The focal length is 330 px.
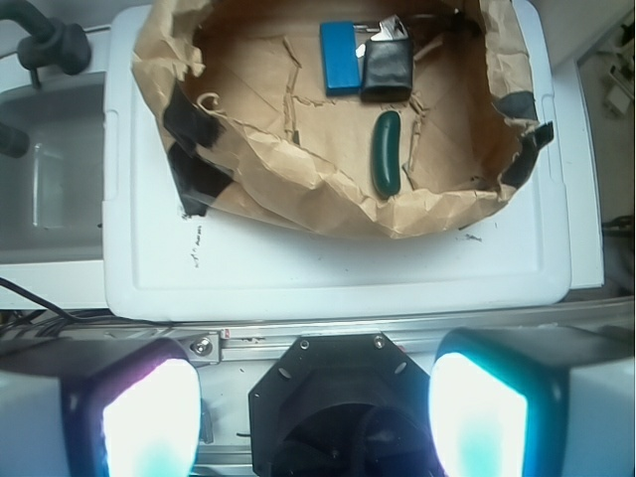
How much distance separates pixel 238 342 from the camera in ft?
0.948

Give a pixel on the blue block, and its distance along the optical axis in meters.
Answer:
(338, 56), 0.281 meters

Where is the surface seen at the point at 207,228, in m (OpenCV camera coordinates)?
(-0.085, -0.014, 0.292)

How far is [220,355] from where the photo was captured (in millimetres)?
287

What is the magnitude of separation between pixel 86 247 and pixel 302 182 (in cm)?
24.1

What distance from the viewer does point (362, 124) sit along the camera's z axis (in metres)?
0.291

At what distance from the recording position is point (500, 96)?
187mm

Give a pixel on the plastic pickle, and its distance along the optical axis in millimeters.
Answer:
(388, 153), 274 millimeters

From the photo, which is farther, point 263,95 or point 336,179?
point 263,95

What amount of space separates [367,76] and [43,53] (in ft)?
0.981

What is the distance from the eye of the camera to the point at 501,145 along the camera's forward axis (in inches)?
10.23

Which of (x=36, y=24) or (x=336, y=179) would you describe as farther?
(x=36, y=24)

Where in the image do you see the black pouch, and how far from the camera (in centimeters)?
[388,73], 27.0 centimeters

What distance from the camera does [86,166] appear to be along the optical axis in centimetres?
31.1

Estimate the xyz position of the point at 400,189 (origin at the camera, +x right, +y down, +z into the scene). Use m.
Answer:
(0.086, -0.047, 0.285)

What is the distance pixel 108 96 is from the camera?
0.301 metres

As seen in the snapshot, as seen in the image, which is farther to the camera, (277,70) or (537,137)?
(277,70)

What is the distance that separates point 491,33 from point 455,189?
125 millimetres

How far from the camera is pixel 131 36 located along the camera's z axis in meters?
0.300

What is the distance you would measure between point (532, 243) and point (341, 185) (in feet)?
0.690

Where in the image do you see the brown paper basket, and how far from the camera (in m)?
(299, 180), 0.189 m
